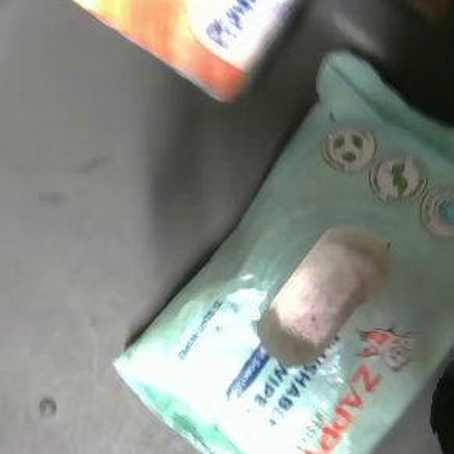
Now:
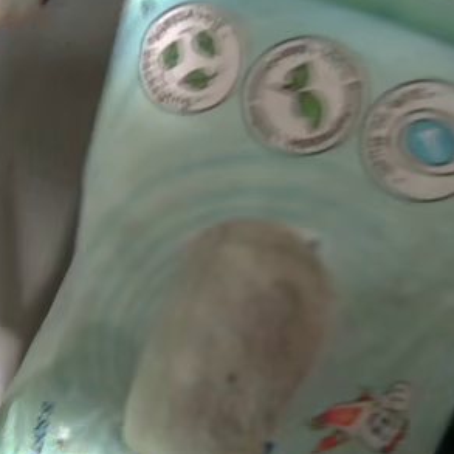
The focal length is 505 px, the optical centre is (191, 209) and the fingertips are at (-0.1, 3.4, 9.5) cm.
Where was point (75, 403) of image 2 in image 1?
[234, 301]
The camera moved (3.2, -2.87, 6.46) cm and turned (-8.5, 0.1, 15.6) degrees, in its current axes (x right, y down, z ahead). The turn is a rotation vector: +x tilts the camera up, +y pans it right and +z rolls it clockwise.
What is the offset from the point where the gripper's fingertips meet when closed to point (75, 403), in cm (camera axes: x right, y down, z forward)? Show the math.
Match in image 1: (234, 301)
Lens distortion: small
With the camera's turn undone = (234, 301) rotated by (8.5, -0.1, -15.6) degrees = (245, 211)
Parallax in y = 211 - 403 = -192 px
Pixels from centre = 211 - 209 = 2 px
Depth = (focal length × move down - pixels from centre × move ahead) / parallax = (505 × (-2.87) - 2 × 6.46) / (-192) = (-1449.35 - 12.92) / (-192) = -1462.27 / (-192) = 7.6 cm
Right of the camera = (x - centre x) × depth / focal length = (75 - 191) × 7.6 / 505 = -1.7 cm
Down from the camera = (y - centre y) × depth / focal length = (403 - 209) × 7.6 / 505 = 2.9 cm
Offset = (right, down, depth) - fingertips = (-1.7, 2.9, 7.6) - (-0.1, 3.4, 9.5) = (-1.6, -0.5, -1.9) cm
Would the fingertips close on that exact spot? maybe
